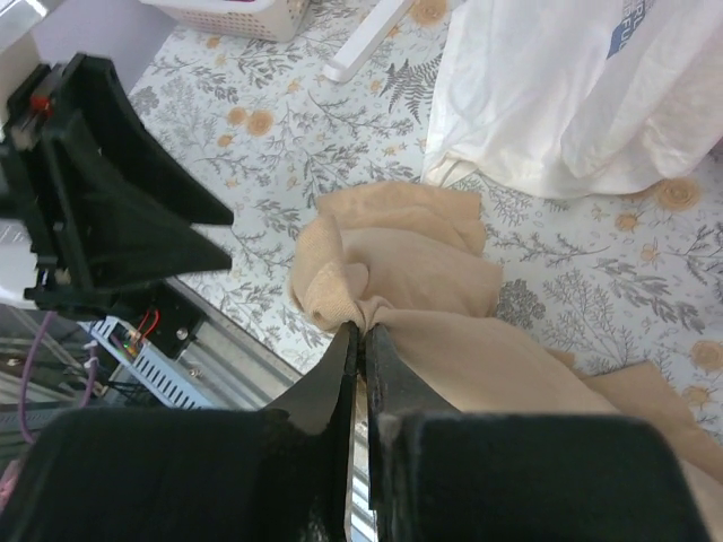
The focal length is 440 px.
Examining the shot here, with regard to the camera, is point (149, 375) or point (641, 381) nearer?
point (641, 381)

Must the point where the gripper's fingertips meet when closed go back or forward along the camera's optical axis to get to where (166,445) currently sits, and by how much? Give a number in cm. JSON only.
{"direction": "back", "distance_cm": 11.6}

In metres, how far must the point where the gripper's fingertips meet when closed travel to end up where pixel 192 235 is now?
0.153

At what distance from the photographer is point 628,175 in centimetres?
41.0

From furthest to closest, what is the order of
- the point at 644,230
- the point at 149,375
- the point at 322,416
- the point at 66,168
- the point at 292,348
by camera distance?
the point at 149,375 → the point at 292,348 → the point at 644,230 → the point at 66,168 → the point at 322,416

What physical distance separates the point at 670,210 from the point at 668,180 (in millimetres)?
32

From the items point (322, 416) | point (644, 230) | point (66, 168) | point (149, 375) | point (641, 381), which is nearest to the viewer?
point (322, 416)

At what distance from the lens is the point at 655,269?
42.7 cm

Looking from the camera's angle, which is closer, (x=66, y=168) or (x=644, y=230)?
(x=66, y=168)

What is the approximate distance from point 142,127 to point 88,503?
0.279m

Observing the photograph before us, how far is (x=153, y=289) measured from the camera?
563 mm

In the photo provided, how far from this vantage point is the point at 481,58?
52.4cm

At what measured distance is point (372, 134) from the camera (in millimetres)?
546

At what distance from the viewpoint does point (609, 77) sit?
0.911 feet

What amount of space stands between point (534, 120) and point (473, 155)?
7.9 centimetres

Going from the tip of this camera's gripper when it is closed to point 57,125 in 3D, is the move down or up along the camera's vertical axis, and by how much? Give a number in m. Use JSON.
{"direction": "up", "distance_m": 0.085}

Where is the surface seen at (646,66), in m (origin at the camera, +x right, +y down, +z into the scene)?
(0.151, -0.113, 0.235)

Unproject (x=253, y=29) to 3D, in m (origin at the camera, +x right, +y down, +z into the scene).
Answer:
(-0.150, -0.331, 0.588)

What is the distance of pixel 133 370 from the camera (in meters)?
0.563

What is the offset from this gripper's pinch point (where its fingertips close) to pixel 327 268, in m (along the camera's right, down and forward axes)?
(-0.012, -0.021, 0.000)

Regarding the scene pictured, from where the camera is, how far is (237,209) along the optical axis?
57.5cm

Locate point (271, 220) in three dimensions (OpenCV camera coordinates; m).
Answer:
(-0.118, -0.070, 0.558)

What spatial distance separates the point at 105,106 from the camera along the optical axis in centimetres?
24.2

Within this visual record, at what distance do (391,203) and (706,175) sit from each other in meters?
0.316

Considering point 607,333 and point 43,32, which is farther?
point 43,32

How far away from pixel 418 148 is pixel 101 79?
358mm

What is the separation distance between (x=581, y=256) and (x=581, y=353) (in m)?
0.098
